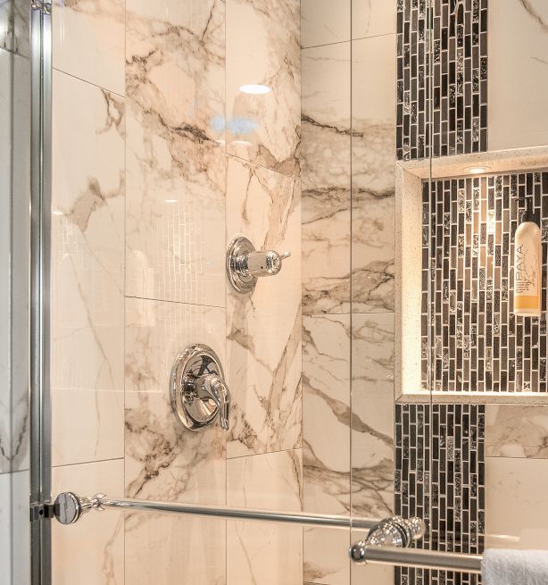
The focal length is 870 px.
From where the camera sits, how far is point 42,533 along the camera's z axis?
1.42m

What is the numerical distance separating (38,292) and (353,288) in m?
0.54

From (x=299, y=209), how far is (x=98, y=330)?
0.40m

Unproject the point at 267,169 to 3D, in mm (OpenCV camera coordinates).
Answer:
(-6, -183, 1346)

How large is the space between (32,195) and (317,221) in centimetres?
50

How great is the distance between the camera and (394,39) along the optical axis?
1.19m

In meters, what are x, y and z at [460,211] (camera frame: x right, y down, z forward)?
(0.24, -0.10, 1.12)

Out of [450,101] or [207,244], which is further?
[207,244]

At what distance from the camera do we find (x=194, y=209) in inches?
55.7

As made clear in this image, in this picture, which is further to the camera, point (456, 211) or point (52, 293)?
point (52, 293)

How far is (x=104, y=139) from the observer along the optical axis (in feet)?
4.83

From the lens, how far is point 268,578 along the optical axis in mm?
1384

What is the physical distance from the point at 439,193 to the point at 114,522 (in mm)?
757

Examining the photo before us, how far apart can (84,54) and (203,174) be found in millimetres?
286

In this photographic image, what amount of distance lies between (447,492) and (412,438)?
0.27 ft

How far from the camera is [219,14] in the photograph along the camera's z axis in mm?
1423

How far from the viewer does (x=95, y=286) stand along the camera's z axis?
146cm

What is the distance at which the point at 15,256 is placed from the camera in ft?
4.74

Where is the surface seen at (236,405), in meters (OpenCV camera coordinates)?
(-0.06, 0.18, 1.38)

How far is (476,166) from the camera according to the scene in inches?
44.0
